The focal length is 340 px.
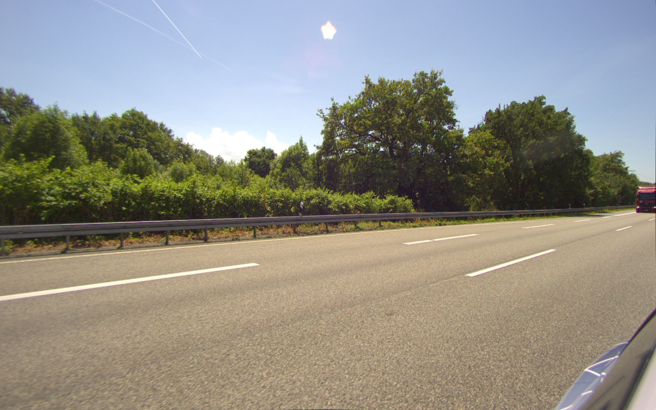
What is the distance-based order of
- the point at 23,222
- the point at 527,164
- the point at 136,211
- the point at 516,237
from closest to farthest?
the point at 23,222, the point at 136,211, the point at 516,237, the point at 527,164

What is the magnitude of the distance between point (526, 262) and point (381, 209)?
46.8 feet

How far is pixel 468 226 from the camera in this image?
62.5ft

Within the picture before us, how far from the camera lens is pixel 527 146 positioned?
4532 centimetres

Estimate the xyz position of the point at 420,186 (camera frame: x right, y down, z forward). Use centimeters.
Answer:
(954, -140, 3339)

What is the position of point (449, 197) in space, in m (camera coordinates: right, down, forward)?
(11.79, -0.33, 31.83)

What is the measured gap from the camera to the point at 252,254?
923cm

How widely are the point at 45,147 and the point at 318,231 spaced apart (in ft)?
53.6

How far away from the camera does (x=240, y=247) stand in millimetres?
10309

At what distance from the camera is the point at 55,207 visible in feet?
34.1

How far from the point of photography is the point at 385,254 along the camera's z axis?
30.6 feet

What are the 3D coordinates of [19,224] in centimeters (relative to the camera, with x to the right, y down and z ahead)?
(-932, 69, 1041)

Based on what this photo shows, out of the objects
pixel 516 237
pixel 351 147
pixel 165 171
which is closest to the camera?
pixel 516 237

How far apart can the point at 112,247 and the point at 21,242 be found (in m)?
2.94

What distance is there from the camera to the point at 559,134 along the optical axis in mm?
45272

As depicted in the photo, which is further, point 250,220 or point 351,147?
point 351,147

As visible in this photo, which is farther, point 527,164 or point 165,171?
point 527,164

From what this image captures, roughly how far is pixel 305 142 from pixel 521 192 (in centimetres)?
3136

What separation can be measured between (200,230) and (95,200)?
3481 millimetres

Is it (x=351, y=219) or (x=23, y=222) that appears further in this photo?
(x=351, y=219)

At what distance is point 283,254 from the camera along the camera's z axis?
9056mm

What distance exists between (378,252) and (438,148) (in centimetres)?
2624

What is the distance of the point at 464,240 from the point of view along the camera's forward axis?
1247 cm
